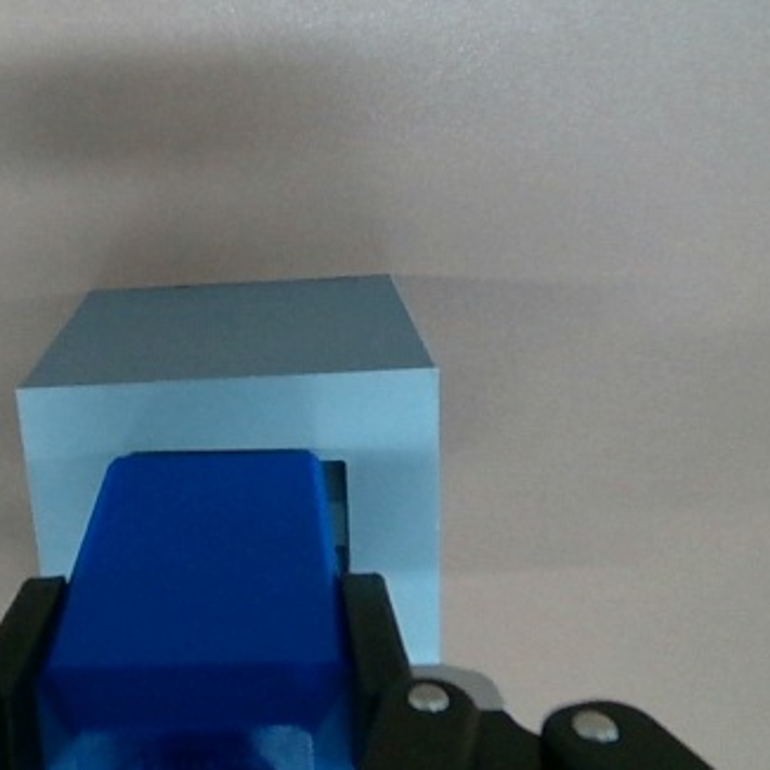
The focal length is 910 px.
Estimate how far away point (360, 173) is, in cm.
26.5
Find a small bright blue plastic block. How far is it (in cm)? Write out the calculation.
Pixel: (197, 679)
Opposite edges: (50, 650), (346, 650)
Apparent span = 346 − 50 = 296 px
Physical span ≈ 4.1 cm
Distance from the camera = focal length × physical span ÷ apparent span = 910 × 4.1 ÷ 296 = 12.6 cm
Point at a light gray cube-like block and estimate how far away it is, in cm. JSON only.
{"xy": [296, 364], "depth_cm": 20.2}
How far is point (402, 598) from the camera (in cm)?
20.9
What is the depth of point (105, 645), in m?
0.128
